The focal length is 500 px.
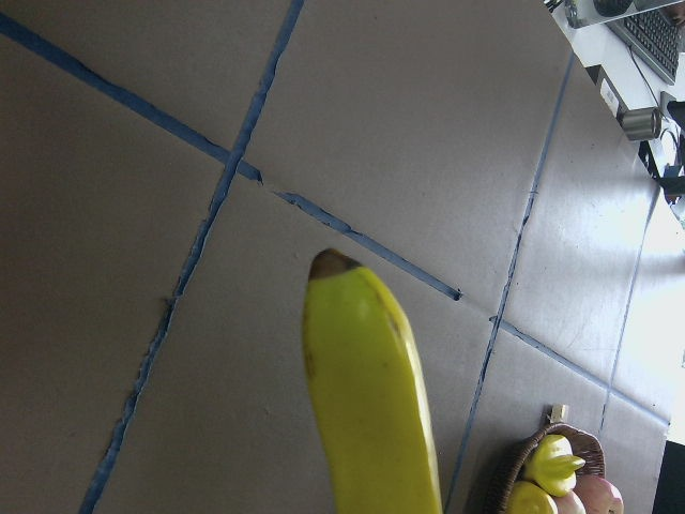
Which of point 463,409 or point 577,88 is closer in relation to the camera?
point 463,409

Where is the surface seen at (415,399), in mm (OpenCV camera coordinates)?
(19, 37, 133)

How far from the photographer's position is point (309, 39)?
39.7cm

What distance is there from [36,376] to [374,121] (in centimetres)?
32.5

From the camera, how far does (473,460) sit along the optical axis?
0.592 meters

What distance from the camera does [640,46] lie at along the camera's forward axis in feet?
3.590

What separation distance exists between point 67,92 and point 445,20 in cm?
37.2

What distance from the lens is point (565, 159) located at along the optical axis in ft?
2.288

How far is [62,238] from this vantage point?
0.290 metres

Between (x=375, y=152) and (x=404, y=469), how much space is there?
357mm

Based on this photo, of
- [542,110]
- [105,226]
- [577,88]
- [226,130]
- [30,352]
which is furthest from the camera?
[577,88]

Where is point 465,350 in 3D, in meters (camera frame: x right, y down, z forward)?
(0.139, 0.103, 0.567)

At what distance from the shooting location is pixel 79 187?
29.5 centimetres

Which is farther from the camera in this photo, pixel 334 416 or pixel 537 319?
pixel 537 319

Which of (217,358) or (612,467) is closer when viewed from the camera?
(217,358)

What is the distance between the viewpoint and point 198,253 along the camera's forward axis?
34.7cm

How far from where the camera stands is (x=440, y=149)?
51.4 cm

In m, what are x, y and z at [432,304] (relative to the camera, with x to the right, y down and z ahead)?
(0.094, 0.047, 0.523)

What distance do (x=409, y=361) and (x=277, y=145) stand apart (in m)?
0.285

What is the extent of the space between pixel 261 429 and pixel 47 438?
0.495 ft

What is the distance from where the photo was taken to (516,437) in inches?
25.84

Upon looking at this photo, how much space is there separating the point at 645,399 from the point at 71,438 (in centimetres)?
105.1

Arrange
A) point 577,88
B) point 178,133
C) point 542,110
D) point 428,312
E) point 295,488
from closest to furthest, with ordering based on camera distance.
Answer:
point 178,133, point 295,488, point 428,312, point 542,110, point 577,88
